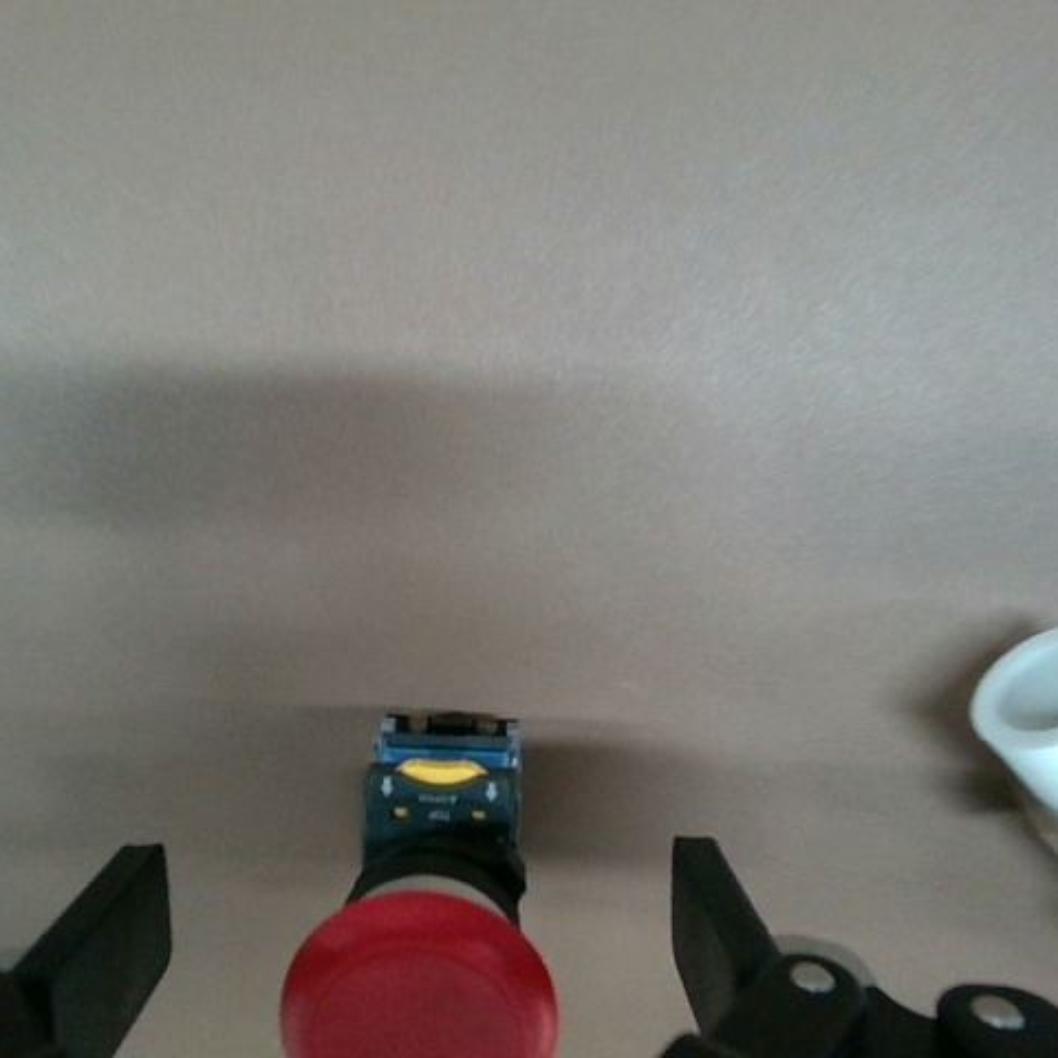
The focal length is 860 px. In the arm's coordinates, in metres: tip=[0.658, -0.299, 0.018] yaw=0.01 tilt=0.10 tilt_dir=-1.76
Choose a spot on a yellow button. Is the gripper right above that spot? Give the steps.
Yellow button: pixel (435, 772)
Spot straight below the gripper: (435, 792)
Error right in the image ≈ 0.002 m
Error up in the image ≈ 0.020 m
Image right, in the arm's axes = (cos(yaw), sin(yaw)) = (cos(0.01), sin(0.01)) = (1.000, 0.010)
Image up, in the arm's axes = (-sin(yaw), cos(yaw)) = (-0.010, 1.000)
Move = error right × image right + error up × image up = 0.002 × (1.000, 0.010) + 0.020 × (-0.010, 1.000) = (0.002, 0.020) m
Target = tip + move = (0.658, -0.299) + (0.002, 0.020) = (0.660, -0.279) m
Distance to move = √(0.002² + 0.020²) = 0.02010 m
Lined up (within 0.02 m)? 0.02010 ≥ 0.02, so no
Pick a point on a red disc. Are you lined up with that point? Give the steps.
Red disc: pixel (411, 975)
Spot straight below the gripper: (435, 792)
Error right in the image ≈ 0.002 m
Error up in the image ≈ 0.013 m (measured in the arm's xy plane; from this camera angle, the point appears below the landing spot)
Image right, in the arm's axes = (cos(yaw), sin(yaw)) = (cos(0.01), sin(0.01)) = (1.000, 0.010)
Image up, in the arm's axes = (-sin(yaw), cos(yaw)) = (-0.010, 1.000)
Move = error right × image right + error up × image up = 0.002 × (1.000, 0.010) + 0.013 × (-0.010, 1.000) = (0.002, 0.013) m
Target = tip + move = (0.658, -0.299) + (0.002, 0.013) = (0.660, -0.286) m
Distance to move = √(0.002² + 0.013²) = 0.013 m
Lined up (within 0.02 m)? 0.013 < 0.02, so yes
